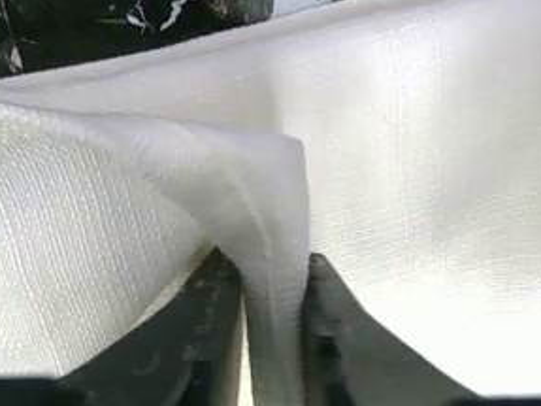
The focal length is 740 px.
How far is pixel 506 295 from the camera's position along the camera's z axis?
6.53 inches

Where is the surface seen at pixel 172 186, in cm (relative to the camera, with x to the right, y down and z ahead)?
(-1.8, -0.3, 13.4)

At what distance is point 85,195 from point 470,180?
3.11 inches

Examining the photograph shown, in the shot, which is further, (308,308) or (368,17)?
(368,17)

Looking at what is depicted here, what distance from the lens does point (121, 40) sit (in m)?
0.143

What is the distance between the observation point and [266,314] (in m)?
0.134

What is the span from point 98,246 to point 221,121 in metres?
0.033

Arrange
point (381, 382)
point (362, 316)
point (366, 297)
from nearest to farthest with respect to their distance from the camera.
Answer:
point (381, 382) < point (362, 316) < point (366, 297)

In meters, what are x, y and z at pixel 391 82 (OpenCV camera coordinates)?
(0.024, -0.024, 0.146)

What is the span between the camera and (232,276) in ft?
0.410

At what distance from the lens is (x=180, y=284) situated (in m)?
0.146

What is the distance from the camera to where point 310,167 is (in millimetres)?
149

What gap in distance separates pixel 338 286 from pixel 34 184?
0.192ft

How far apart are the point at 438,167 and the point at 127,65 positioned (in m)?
0.067

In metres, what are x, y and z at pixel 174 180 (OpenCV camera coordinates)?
(-0.017, -0.004, 0.133)

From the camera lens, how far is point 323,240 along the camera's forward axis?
15.5 cm

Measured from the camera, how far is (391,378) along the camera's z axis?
8.3 cm

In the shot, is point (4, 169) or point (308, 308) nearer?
point (308, 308)

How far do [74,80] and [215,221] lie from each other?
0.038 m

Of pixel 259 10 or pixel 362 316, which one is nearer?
pixel 362 316

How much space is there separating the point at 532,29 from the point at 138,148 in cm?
8.2

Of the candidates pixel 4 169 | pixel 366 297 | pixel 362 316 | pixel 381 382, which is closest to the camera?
pixel 381 382

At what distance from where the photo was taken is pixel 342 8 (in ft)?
0.479
